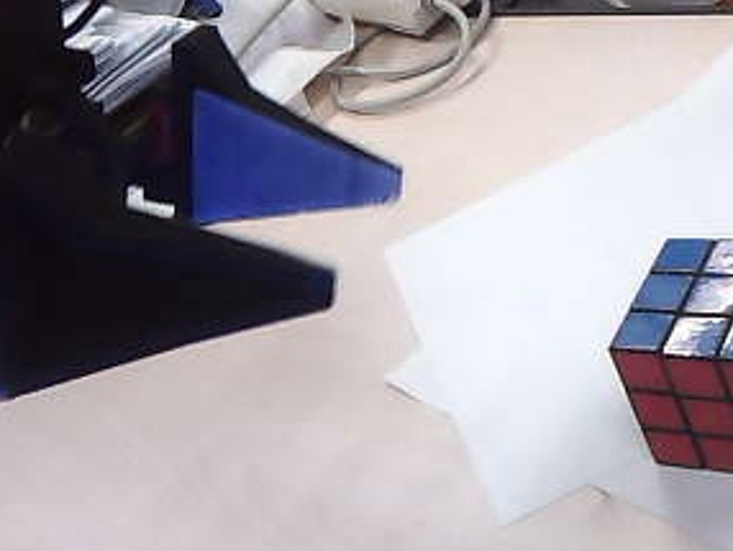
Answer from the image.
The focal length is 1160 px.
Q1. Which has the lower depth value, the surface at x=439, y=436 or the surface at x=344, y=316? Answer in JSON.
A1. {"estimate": "surface at x=439, y=436"}

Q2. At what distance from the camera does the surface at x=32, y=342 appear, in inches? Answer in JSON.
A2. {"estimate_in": 11.5}

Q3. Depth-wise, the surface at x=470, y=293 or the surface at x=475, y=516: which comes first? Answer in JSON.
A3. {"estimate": "surface at x=475, y=516"}

